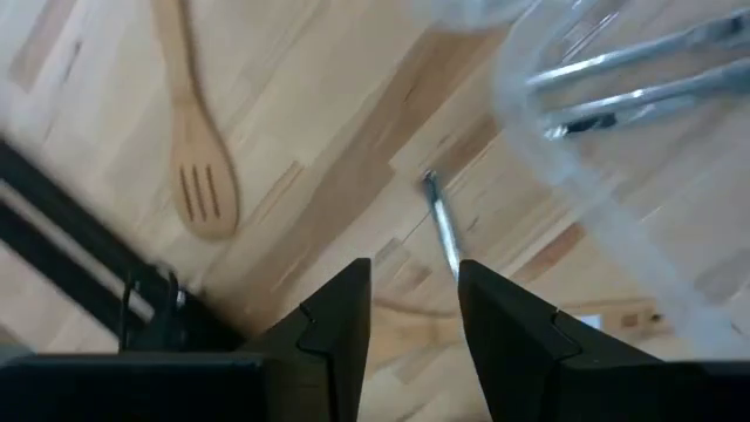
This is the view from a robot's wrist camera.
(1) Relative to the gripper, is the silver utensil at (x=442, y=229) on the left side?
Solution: No.
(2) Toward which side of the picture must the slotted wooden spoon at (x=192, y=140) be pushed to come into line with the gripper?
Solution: Right.
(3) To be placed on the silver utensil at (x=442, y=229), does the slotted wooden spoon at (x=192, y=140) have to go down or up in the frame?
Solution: Down.
